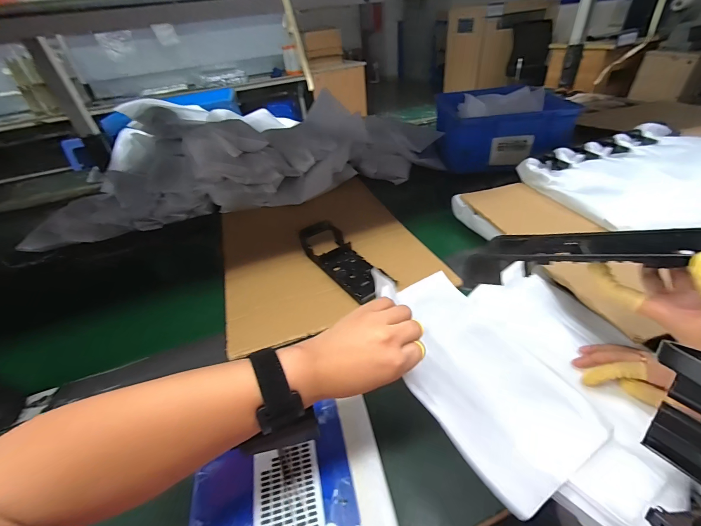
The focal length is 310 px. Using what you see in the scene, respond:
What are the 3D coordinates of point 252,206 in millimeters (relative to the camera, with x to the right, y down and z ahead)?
(-239, -139, 767)

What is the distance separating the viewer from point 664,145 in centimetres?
68.7

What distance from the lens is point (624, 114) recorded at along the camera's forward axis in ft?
3.73

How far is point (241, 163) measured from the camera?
0.69 meters

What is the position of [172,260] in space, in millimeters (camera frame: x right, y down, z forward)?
(-456, -6, 805)

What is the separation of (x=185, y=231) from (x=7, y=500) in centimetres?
71.2

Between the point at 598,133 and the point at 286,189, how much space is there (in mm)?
776

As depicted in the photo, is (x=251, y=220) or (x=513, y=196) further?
(x=251, y=220)

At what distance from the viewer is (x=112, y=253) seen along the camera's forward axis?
704 millimetres

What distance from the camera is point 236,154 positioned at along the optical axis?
0.68 m

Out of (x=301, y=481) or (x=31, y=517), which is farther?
(x=301, y=481)

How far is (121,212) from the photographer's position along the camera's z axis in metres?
0.77

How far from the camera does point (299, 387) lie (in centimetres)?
25.3

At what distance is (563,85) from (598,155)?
112.5 cm

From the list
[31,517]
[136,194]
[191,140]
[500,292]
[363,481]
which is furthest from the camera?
[136,194]

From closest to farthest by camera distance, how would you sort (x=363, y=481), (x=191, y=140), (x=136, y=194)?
(x=363, y=481) → (x=191, y=140) → (x=136, y=194)

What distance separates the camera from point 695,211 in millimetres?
489

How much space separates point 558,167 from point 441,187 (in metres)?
0.35

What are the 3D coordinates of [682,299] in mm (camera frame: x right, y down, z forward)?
(296, 33, 280)

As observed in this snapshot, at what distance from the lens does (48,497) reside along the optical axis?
7.03 inches

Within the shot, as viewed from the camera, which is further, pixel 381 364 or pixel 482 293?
pixel 482 293

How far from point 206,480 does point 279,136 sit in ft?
2.40

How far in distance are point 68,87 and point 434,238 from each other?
103.3 cm
